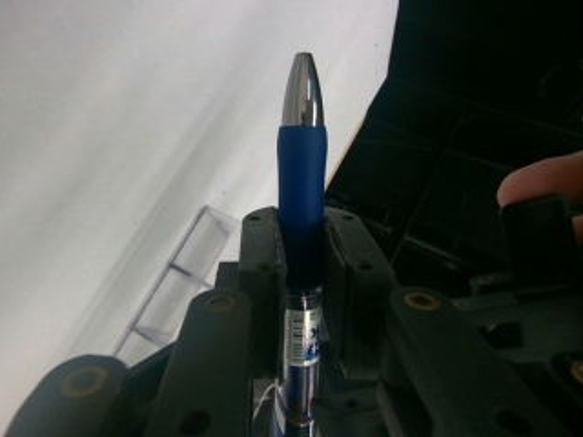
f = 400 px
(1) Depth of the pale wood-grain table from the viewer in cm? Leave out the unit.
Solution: not in this picture
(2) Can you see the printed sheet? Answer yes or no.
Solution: no
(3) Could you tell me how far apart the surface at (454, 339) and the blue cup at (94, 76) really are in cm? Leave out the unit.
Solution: no blue cup in view
(4) Locate a pen with one point.
Solution: (301, 164)
